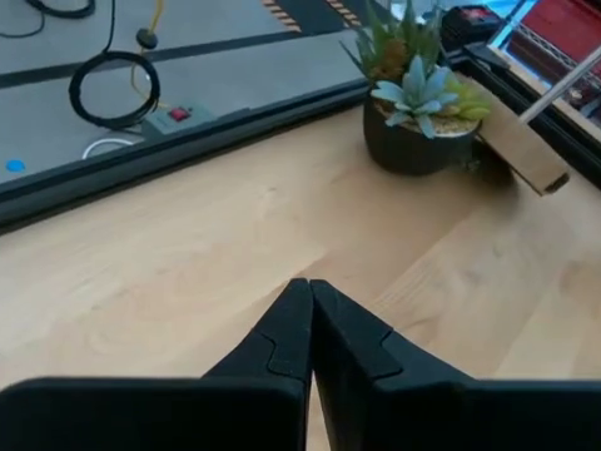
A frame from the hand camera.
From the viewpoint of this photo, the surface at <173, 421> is 3.5 cm away.
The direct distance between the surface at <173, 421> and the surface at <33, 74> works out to 176.1 cm.
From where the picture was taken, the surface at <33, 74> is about 140.2 cm away.
